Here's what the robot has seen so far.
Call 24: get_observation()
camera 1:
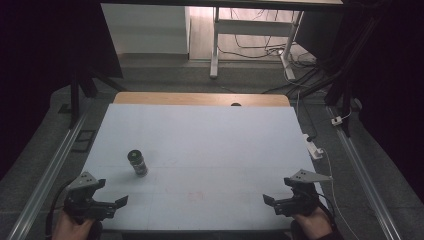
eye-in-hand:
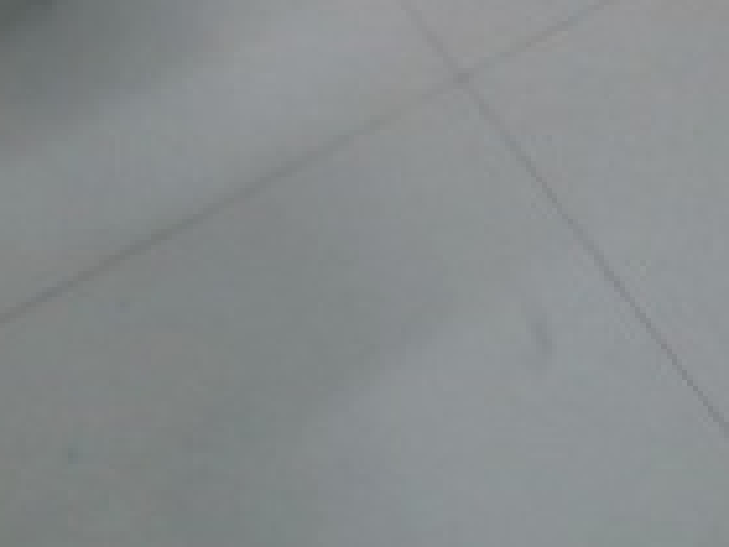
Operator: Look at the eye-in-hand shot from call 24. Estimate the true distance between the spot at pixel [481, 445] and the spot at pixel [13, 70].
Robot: 4 inches.
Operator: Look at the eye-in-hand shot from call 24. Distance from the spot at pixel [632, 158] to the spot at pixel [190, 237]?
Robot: 3 inches.
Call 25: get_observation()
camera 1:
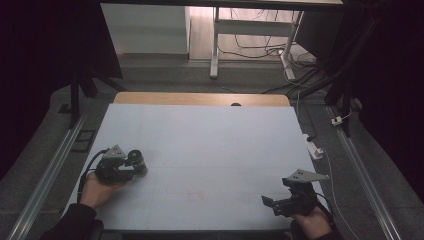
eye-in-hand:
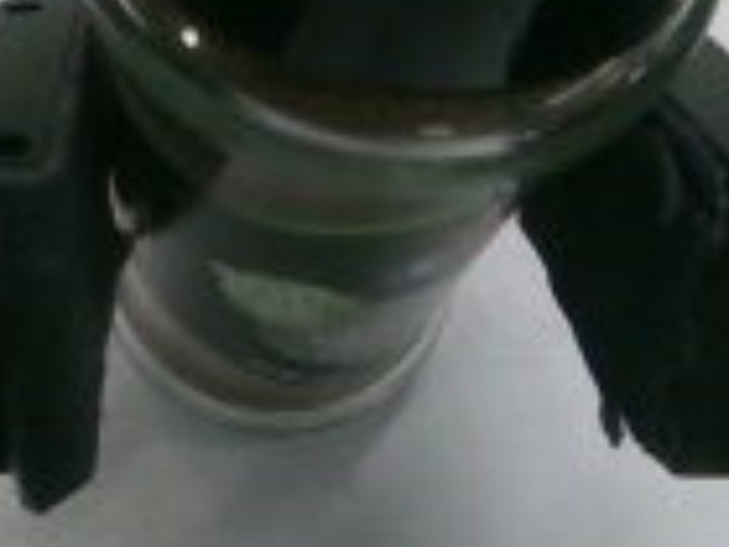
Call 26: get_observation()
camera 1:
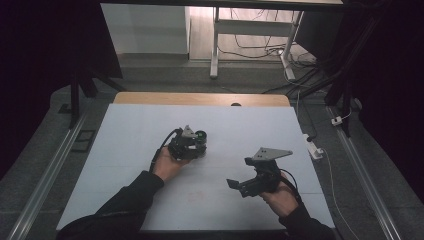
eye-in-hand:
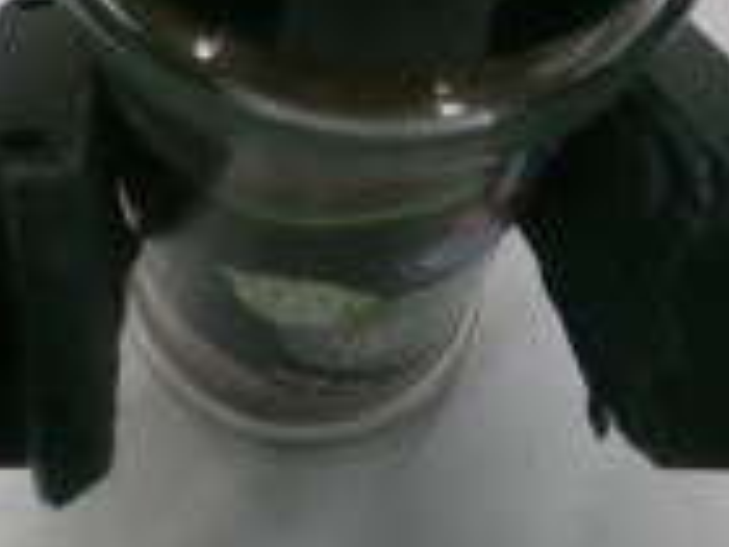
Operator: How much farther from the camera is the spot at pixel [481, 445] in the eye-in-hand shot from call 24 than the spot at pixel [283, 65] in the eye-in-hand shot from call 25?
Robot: 5 inches.
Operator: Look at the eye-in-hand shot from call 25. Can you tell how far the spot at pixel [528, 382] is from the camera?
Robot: 6 inches.
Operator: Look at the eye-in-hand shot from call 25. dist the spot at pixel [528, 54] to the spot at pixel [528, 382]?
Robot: 4 inches.
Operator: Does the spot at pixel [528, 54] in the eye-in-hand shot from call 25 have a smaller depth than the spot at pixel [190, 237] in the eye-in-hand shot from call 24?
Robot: Yes.
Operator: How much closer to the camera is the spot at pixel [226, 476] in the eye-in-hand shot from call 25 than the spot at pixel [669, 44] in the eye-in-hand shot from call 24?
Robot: 4 inches.
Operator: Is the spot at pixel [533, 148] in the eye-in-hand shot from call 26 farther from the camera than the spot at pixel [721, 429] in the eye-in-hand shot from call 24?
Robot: No.
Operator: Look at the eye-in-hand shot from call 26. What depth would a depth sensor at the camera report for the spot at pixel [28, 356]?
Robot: 3 inches.
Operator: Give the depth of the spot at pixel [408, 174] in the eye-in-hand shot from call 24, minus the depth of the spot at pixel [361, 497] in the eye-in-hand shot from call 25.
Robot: 3 inches.
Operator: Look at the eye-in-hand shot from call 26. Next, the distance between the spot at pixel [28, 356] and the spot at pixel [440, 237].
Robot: 1 inch.
